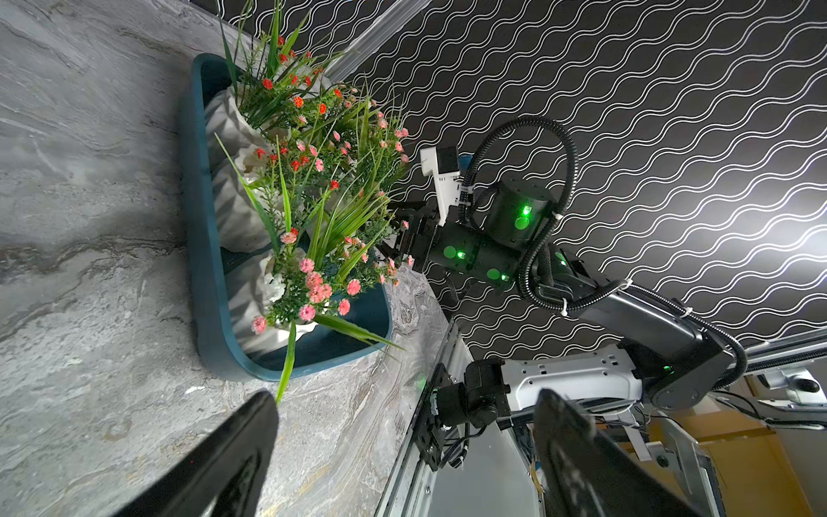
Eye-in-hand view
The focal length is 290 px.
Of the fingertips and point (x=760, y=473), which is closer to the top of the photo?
the fingertips
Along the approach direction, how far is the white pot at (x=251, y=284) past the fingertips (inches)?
6.0
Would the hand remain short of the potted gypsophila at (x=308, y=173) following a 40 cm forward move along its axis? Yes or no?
no
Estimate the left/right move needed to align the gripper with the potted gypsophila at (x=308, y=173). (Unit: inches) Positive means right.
-3.5
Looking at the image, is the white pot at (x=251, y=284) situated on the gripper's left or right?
left
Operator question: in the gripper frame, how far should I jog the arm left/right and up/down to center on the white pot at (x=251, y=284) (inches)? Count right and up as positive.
-5.4, -2.2
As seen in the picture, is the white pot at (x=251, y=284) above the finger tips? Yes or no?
yes
